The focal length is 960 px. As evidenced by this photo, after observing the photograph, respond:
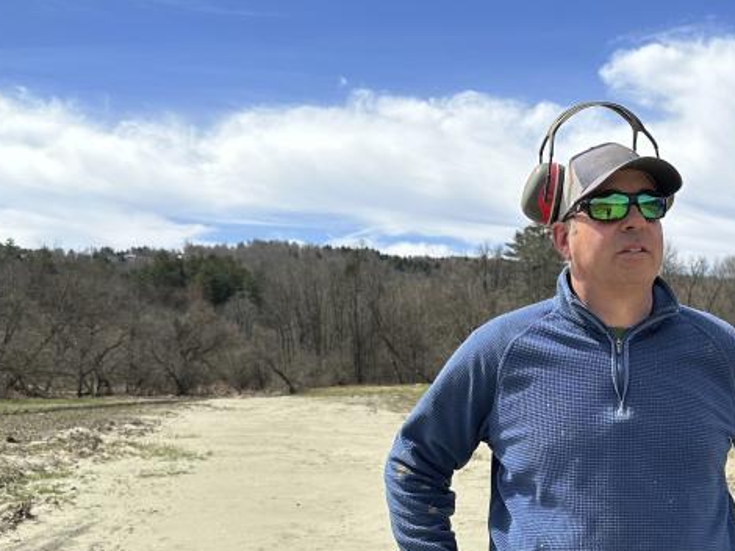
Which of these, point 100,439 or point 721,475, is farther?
point 100,439

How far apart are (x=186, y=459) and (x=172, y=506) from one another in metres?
6.95

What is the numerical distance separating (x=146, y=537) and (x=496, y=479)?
371 inches

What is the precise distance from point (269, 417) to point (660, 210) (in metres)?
37.7

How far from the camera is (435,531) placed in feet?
7.73

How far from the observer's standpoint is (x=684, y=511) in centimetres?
201

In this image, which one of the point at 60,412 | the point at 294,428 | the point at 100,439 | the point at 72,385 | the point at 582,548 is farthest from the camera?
the point at 72,385

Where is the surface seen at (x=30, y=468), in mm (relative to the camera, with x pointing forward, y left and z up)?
(16446, 5419, -3183)

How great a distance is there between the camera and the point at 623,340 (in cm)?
213

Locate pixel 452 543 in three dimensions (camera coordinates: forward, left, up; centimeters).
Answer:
(242, -22, -69)

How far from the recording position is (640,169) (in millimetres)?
2154

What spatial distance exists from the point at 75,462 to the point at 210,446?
5.54m

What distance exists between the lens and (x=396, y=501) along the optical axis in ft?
7.82

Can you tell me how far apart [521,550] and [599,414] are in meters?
0.36

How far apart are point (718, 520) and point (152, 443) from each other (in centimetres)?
2324

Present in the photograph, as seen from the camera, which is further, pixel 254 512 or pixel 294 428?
pixel 294 428

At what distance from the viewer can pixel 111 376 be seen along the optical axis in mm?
74117

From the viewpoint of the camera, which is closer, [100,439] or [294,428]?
[100,439]

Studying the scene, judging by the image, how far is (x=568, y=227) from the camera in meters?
2.27

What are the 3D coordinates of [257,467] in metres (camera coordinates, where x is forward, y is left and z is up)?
(18.85, 2.08, -3.72)

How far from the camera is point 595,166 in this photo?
2.18 m

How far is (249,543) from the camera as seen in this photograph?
10.6 m

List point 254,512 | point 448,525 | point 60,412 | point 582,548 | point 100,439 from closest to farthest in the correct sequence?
point 582,548 → point 448,525 → point 254,512 → point 100,439 → point 60,412
